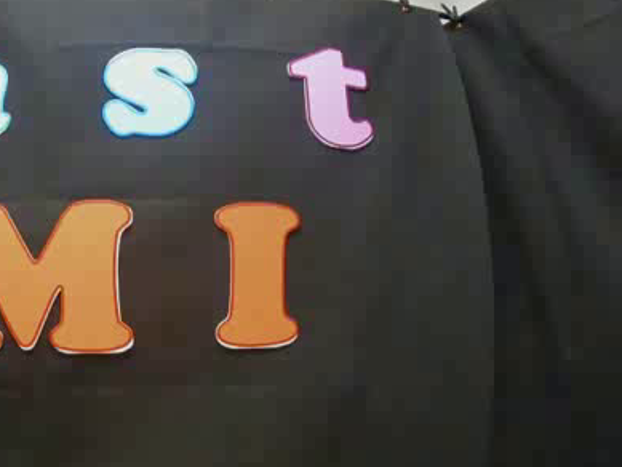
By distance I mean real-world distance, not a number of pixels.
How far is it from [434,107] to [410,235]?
0.353 metres

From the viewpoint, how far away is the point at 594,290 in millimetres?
863

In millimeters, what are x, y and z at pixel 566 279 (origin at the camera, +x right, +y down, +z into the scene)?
(493, 74, 918)

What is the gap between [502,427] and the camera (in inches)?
37.34

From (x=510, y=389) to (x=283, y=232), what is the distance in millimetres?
573

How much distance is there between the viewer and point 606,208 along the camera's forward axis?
87.0cm

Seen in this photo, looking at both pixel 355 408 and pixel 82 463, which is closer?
pixel 82 463

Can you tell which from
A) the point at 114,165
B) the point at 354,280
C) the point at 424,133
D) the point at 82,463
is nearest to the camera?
the point at 82,463

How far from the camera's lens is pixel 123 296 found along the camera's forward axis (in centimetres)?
85.0

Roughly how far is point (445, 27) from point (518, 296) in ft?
2.632

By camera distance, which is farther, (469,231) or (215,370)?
(469,231)

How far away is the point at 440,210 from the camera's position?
1.076 m

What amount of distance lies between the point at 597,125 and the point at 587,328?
1.440 ft

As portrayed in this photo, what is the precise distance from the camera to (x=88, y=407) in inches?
30.80

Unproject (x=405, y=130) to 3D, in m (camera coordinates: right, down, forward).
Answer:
(0.213, -0.264, 1.129)

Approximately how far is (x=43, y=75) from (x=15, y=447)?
81.0cm

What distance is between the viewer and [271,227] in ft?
3.201

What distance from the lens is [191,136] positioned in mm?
967

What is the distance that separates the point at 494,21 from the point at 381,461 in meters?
1.165

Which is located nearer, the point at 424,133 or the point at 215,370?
the point at 215,370

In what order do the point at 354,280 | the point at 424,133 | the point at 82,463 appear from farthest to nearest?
the point at 424,133 → the point at 354,280 → the point at 82,463

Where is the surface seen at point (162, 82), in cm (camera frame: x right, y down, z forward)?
(-27.5, -35.4, 97.7)

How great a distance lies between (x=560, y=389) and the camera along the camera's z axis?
868 mm
